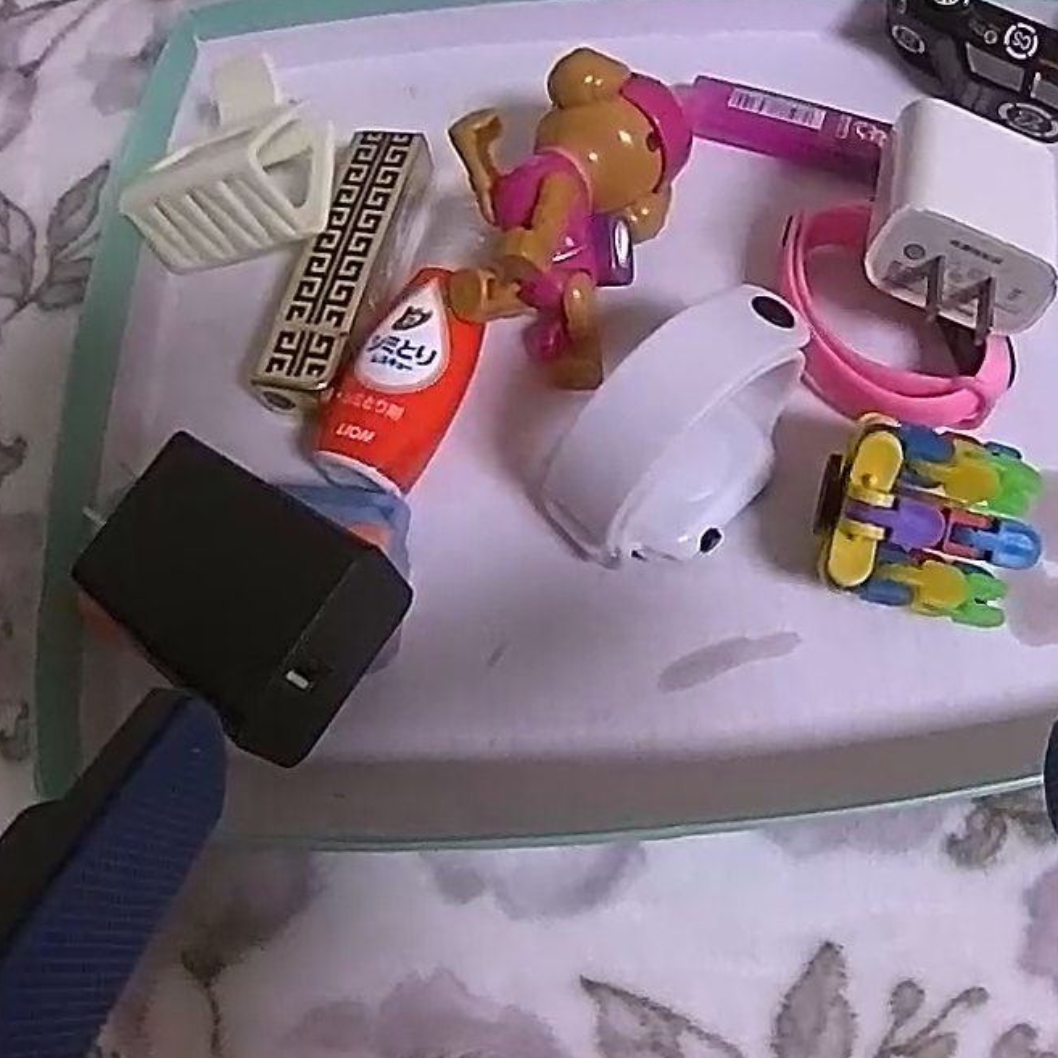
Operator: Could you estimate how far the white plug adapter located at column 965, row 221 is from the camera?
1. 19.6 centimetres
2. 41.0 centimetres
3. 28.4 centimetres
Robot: 1
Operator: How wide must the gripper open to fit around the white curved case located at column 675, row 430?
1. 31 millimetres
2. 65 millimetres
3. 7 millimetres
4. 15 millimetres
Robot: 2
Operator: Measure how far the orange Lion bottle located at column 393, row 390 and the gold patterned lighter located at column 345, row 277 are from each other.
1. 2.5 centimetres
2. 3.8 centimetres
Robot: 2
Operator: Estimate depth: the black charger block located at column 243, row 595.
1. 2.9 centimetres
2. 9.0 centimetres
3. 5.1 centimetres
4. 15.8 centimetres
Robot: 4
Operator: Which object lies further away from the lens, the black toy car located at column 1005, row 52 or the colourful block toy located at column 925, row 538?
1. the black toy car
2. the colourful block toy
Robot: 1
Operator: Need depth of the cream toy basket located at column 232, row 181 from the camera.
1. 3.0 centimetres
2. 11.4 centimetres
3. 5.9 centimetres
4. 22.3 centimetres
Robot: 4
